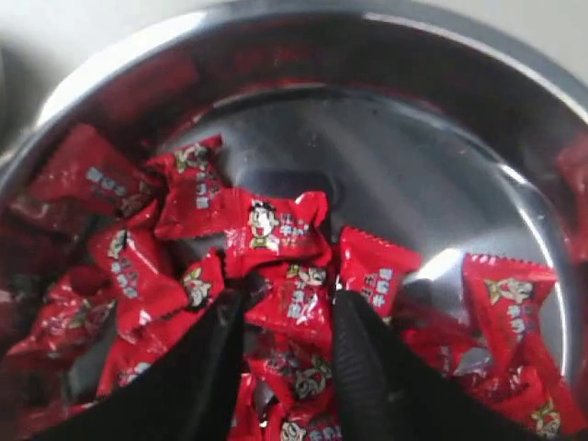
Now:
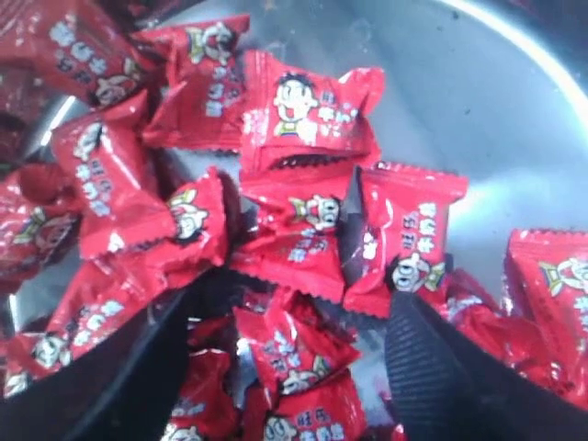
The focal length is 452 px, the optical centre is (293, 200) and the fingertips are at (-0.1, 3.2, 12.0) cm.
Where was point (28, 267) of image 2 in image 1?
[79, 346]
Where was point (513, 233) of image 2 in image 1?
[466, 257]
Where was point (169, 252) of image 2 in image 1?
[185, 318]
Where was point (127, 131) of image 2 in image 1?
[145, 233]
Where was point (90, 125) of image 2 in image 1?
[118, 232]
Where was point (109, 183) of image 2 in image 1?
[136, 273]
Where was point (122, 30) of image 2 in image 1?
[135, 163]
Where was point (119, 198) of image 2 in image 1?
[144, 283]
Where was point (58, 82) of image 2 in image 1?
[92, 206]
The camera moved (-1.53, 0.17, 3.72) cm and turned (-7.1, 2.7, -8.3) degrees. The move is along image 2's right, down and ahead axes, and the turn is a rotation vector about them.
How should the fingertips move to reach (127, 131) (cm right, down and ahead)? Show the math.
In image 1: (145, 233)
Lens distortion: small
With the camera's turn undone = (145, 233) rotated by (7.1, -2.7, 8.3) degrees = (122, 153)
Parallax in y = 153 - 131 = 22 px
Pixels from centre = 153 - 200 = -47 px
Depth = (focal length · move down - pixels from centre · move ahead) / parallax = (452 · 0.17 - (-47) · 3.72) / 22 = (76.84 - (-174.84)) / 22 = 251.68 / 22 = 11.4 cm
Right of the camera = (x - centre x) · depth / focal length = (127 - 293) · 11.4 / 452 = -4.2 cm
Down from the camera = (y - centre y) · depth / focal length = (131 - 200) · 11.4 / 452 = -1.7 cm
From the fingertips = (right, down, depth) - fingertips = (-4.2, -1.7, 11.4) - (-0.1, 3.2, 12.0) = (-4.1, -4.9, -0.6) cm
Between the fingers? no
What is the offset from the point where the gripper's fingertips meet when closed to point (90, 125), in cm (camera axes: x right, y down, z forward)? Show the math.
In image 1: (118, 232)
Lens distortion: small
With the camera's turn undone = (118, 232) rotated by (7.1, -2.7, 8.3) degrees = (94, 148)
Parallax in y = 148 - 125 = 23 px
Pixels from centre = 148 - 200 = -52 px
Depth = (focal length · move down - pixels from centre · move ahead) / parallax = (452 · 0.17 - (-52) · 3.72) / 23 = (76.84 - (-193.44)) / 23 = 270.28 / 23 = 11.8 cm
Right of the camera = (x - centre x) · depth / focal length = (90 - 293) · 11.8 / 452 = -5.3 cm
Down from the camera = (y - centre y) · depth / focal length = (125 - 200) · 11.8 / 452 = -2.0 cm
From the fingertips = (right, down, depth) - fingertips = (-5.3, -2.0, 11.8) - (-0.1, 3.2, 12.0) = (-5.2, -5.2, -0.2) cm
Between the fingers? no
